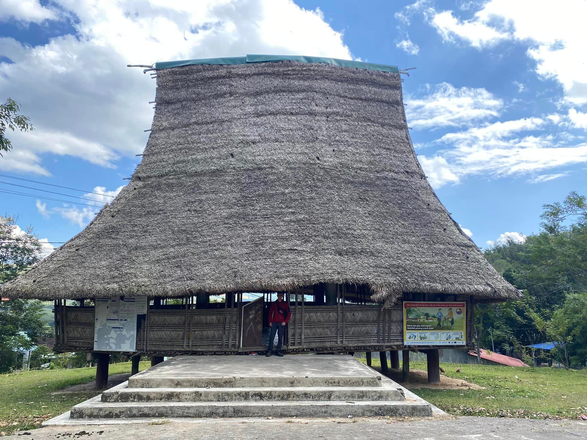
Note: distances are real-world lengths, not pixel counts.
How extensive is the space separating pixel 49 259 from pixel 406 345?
9.39 m

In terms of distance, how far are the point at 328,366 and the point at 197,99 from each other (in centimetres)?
1042

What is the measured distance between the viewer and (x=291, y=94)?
15281 millimetres

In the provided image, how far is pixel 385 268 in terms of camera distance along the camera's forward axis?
35.7 ft

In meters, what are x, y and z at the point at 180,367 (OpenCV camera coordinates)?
(-2.14, 2.79, 8.64)

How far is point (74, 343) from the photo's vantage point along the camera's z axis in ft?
38.3

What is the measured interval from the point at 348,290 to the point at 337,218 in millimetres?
2572

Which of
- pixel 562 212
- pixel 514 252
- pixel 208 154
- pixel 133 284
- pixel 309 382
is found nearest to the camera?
pixel 309 382

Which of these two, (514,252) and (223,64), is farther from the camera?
(514,252)

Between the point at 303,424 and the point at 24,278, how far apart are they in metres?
8.66

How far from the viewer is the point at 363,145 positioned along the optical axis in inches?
570

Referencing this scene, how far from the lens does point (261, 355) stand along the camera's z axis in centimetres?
1066

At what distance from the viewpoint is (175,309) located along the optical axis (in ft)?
37.9

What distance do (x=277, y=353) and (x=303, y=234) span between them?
114 inches

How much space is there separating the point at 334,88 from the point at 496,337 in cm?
2204

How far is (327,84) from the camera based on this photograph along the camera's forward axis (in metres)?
15.7

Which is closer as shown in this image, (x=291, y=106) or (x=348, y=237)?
(x=348, y=237)

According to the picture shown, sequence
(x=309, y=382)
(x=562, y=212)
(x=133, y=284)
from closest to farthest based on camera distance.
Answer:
(x=309, y=382) < (x=133, y=284) < (x=562, y=212)

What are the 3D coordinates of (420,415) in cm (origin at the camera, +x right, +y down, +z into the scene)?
(178, 274, 639)

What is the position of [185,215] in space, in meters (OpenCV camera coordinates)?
(-2.91, -0.11, 12.31)

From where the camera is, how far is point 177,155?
1421cm

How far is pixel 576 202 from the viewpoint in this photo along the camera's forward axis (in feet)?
81.6

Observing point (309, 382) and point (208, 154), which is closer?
point (309, 382)
